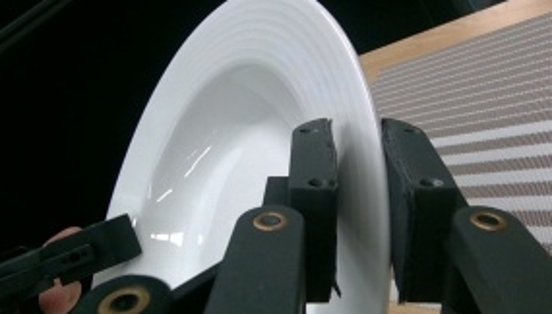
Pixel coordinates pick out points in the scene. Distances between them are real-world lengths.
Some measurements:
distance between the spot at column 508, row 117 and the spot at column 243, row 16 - 23.8 cm
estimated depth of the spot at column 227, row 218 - 20.2 cm
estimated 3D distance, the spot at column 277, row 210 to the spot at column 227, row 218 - 13.0 cm
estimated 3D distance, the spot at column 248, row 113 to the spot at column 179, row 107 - 4.9 cm
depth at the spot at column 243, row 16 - 18.3 cm
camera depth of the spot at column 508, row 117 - 31.3 cm
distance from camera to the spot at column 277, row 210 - 7.5 cm
